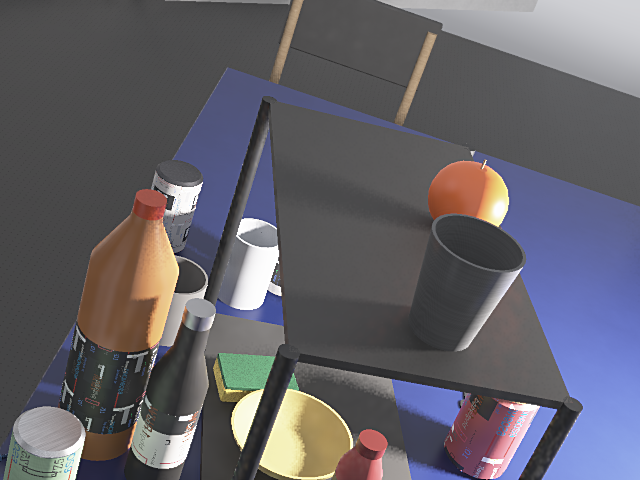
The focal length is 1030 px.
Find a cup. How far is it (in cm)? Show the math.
Location: (460, 283)
Edges: (417, 335), (491, 224)
Span in the image = sqrt((491 - 417)^2 + (335 - 224)^2) = 133 px
Actual span: about 11.6 cm
Depth = focal length * actual span / span in the image = 1030 * 11.6 / 133 = 89.8 cm
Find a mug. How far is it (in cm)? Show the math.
Location: (250, 265)
Edges: (238, 308), (264, 221)
Span in the image = sqrt((264 - 238)^2 + (308 - 221)^2) = 91 px
Actual span: about 12.3 cm
Depth = focal length * actual span / span in the image = 1030 * 12.3 / 91 = 139.2 cm
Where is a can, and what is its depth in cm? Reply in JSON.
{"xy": [180, 198], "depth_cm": 140.7}
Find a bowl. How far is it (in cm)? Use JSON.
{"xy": [296, 436], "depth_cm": 121.0}
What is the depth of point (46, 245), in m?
2.90
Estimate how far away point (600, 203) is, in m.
2.05
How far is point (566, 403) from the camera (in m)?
0.87
